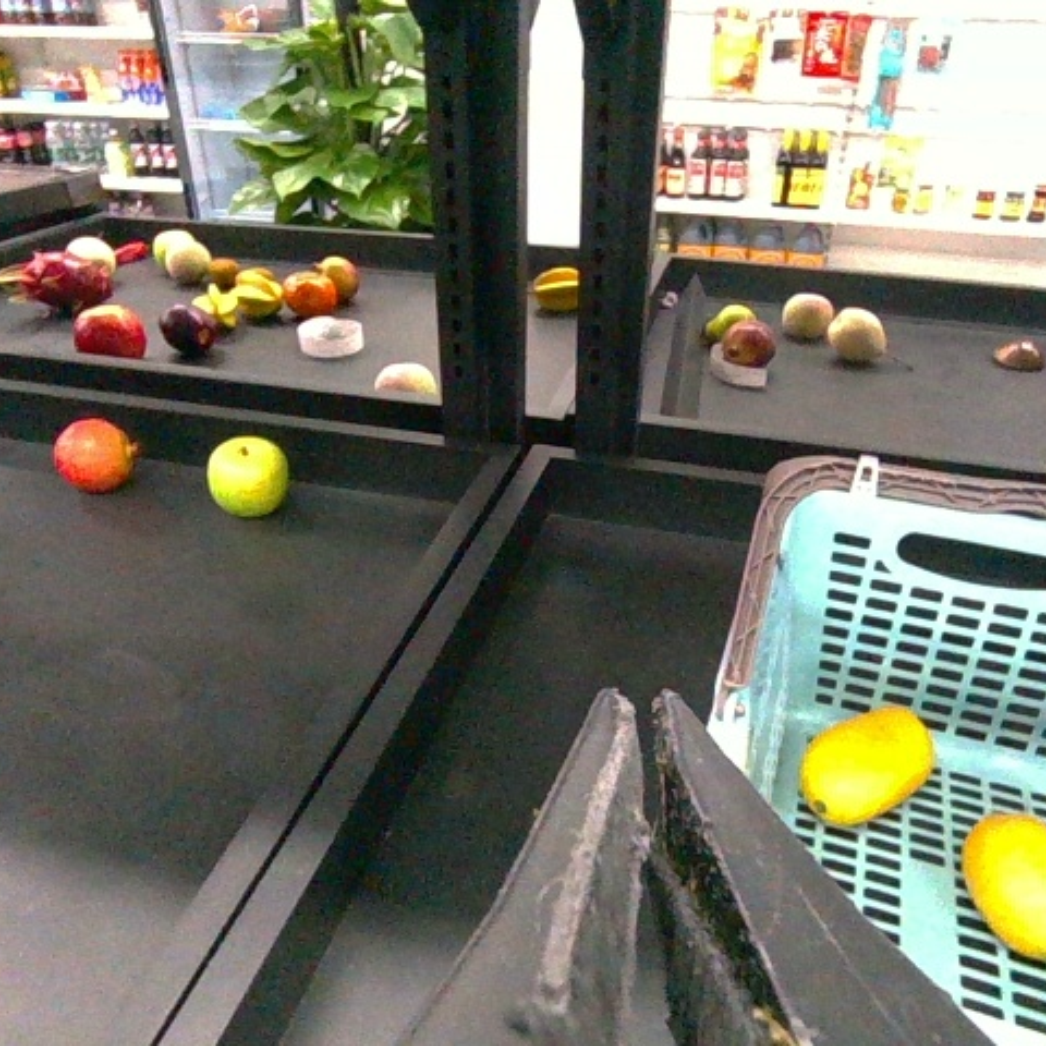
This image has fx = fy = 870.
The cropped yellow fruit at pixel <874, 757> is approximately 64mm in width.
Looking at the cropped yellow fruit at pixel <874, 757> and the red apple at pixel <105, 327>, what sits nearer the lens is the cropped yellow fruit.
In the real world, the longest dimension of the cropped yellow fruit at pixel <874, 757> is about 92mm.
